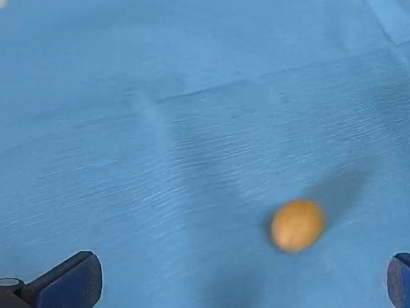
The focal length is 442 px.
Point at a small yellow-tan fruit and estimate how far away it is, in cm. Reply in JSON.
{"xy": [297, 226], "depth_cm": 21.3}
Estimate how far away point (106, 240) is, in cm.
21.8
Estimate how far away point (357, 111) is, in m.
0.268
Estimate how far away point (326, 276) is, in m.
0.217
